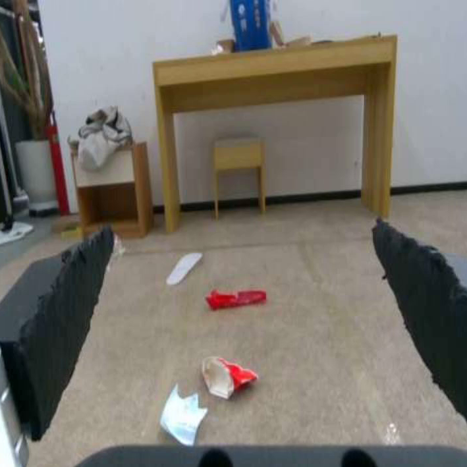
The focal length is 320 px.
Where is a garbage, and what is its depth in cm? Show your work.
Location: (182, 415)
Opposite edges: (164, 408), (199, 422)
Span in the image = √((199 - 164)² + (422 - 408)²) = 38 px
Physical span ≈ 9.0 cm
Distance from the camera = focal length × physical span / span in the image = 320 × 9.0 / 38 = 75.8 cm
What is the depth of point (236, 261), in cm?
159.1
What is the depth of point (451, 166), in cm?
226.1
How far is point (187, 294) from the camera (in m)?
1.35
